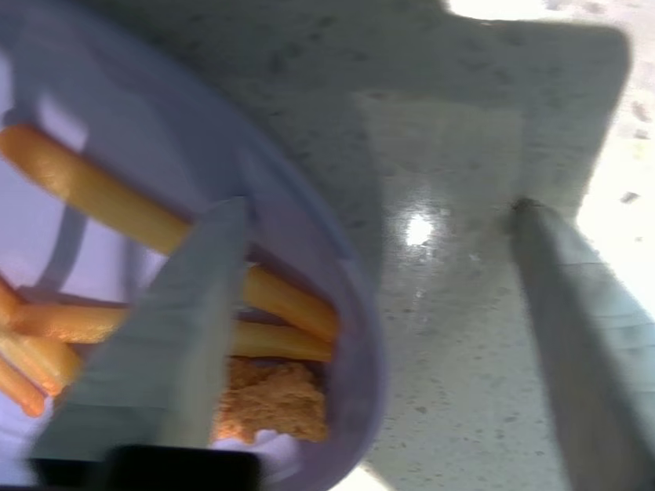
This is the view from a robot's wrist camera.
The surface at (84, 102) and the surface at (327, 396): distance? A rough figure will do. Reply in plain English.
Straight-line distance, the surface at (84, 102) to the surface at (327, 396): 11 centimetres.
What's the length of the vector from the surface at (41, 321) to the surface at (231, 136)? A rough figure will do. Use a full sentence.
The surface at (231, 136) lies at a distance from the surface at (41, 321) of about 9 centimetres.
Give the 3D distance separating the surface at (393, 158) and the surface at (263, 126). A rough figure will do. Use a full sentence.
distance from the surface at (393, 158) to the surface at (263, 126) is roughly 3 centimetres
Tell me how far into the scene the surface at (263, 126) sits, measured from the camera. A rough figure will do. Use a full sentence.
The surface at (263, 126) is at a depth of 13 centimetres.
Figure out whether the surface at (338, 118) or the surface at (327, 396) is nearer the camera. Use a full sentence.
In this photo, of the surface at (327, 396) and the surface at (338, 118), the one closer to the camera is the surface at (338, 118).
Which object, the surface at (41, 321) or the surface at (84, 102), has more distance to the camera? Use a full sentence.
Between the surface at (41, 321) and the surface at (84, 102), the object deeper in the scene is the surface at (41, 321).
